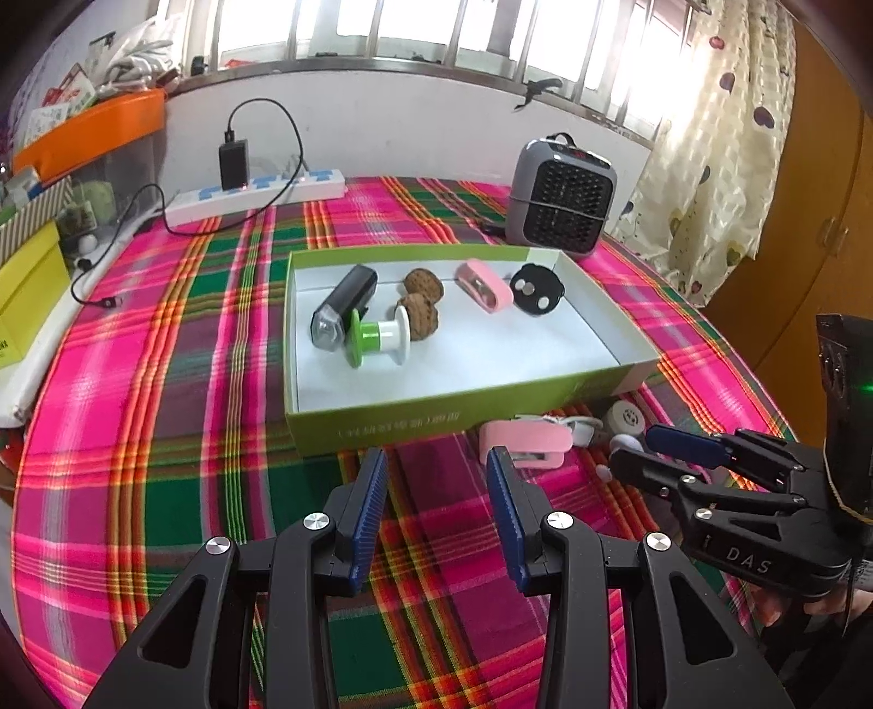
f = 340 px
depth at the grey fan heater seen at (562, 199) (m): 0.30
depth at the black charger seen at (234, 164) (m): 0.31
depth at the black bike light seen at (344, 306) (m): 0.19
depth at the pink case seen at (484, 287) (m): 0.26
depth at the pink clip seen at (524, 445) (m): 0.16
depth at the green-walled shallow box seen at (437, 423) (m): 0.16
